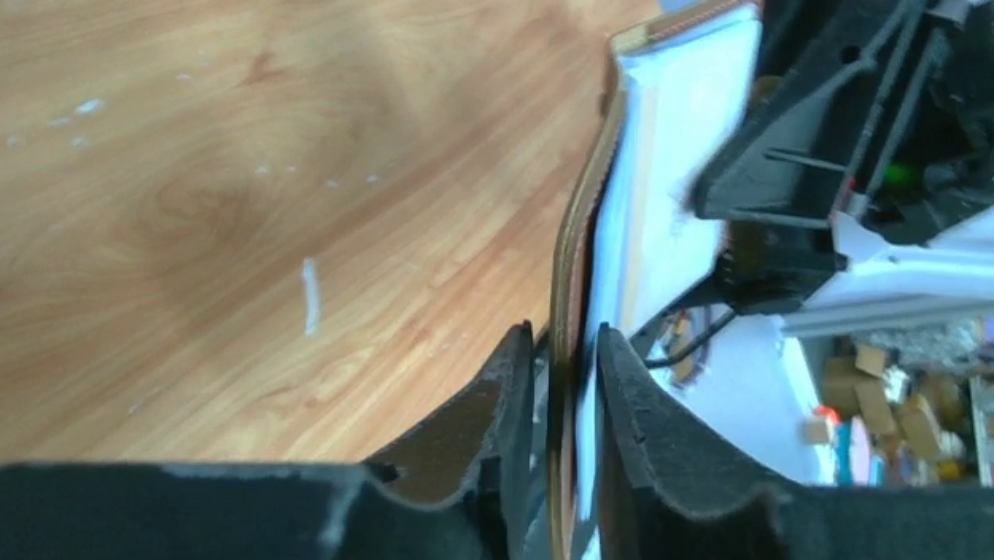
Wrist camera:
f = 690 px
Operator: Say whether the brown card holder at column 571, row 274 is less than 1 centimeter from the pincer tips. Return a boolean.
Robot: false
